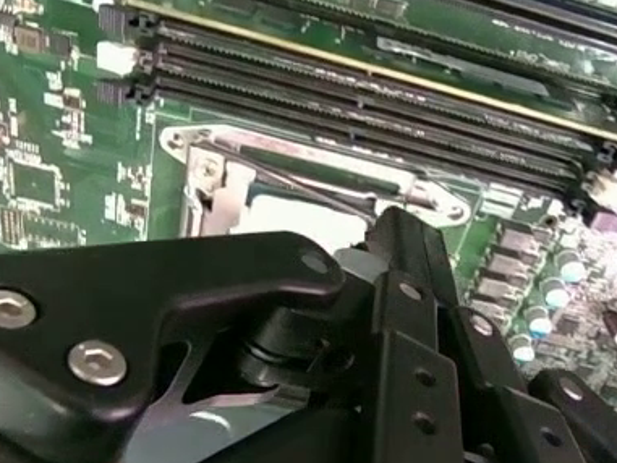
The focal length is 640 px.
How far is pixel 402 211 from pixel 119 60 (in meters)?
0.09

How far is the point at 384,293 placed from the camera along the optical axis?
0.12 m

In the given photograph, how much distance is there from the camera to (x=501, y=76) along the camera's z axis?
17.3 cm

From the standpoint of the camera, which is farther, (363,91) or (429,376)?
(363,91)

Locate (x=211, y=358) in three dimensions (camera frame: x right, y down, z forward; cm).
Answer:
(-1.7, 2.2, 11.1)

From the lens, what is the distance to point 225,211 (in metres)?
0.22

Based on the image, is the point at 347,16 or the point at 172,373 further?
the point at 347,16

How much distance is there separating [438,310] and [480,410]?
0.03m

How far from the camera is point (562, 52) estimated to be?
0.18 meters

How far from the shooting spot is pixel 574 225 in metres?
0.21

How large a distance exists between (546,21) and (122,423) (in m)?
0.15

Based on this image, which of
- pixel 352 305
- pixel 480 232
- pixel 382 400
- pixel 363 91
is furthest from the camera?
pixel 480 232

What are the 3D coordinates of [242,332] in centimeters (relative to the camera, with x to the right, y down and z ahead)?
(-1.1, 1.7, 11.0)

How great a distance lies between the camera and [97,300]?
3.30 inches

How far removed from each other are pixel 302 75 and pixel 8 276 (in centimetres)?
12.9

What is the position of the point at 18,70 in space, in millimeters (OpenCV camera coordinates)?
(-88, -49, 206)

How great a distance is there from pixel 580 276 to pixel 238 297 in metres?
0.16

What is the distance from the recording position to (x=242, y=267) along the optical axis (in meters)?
0.10

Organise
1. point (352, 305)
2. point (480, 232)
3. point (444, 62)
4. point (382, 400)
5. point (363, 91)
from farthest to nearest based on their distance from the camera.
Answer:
point (480, 232), point (363, 91), point (444, 62), point (352, 305), point (382, 400)

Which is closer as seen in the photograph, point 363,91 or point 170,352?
point 170,352

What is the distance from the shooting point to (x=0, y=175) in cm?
22.7

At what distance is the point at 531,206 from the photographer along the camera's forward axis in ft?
0.70

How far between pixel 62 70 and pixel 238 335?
13.0 cm
